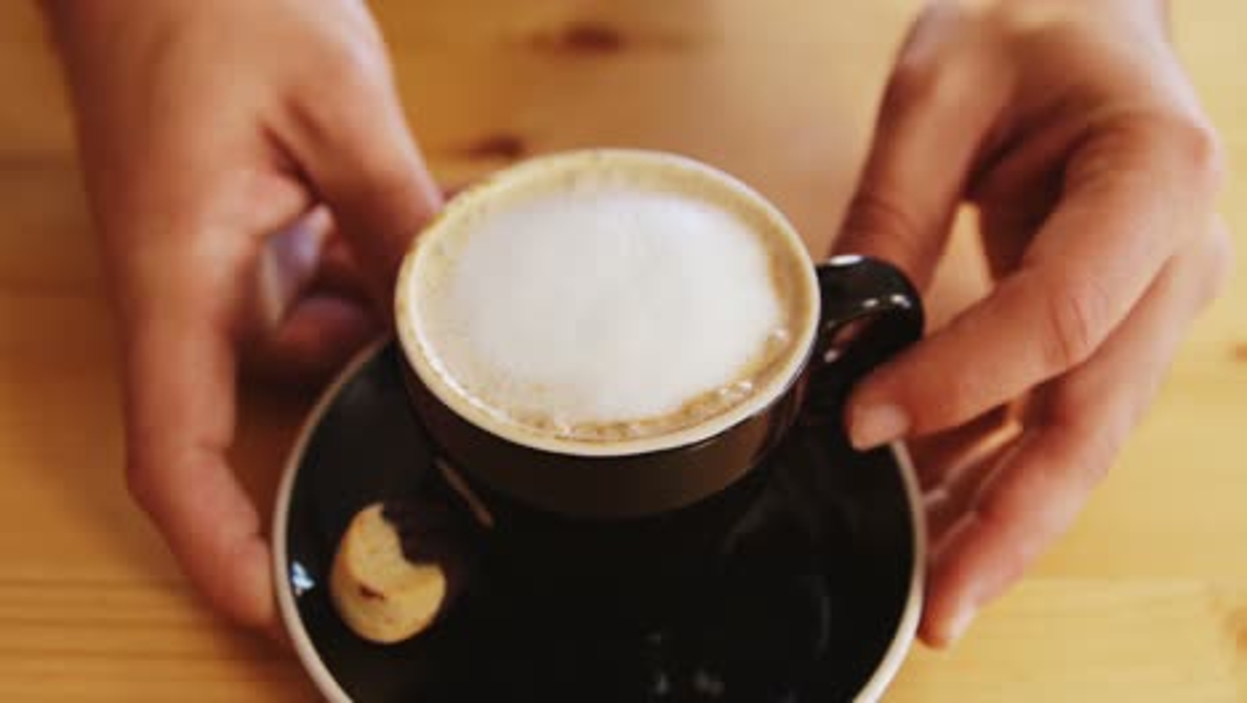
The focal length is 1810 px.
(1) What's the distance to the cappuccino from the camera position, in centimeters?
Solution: 38.3 cm.
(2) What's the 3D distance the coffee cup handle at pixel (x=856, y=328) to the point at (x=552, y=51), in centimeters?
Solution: 19.6 cm.
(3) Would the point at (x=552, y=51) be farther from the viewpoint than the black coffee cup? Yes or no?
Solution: Yes.
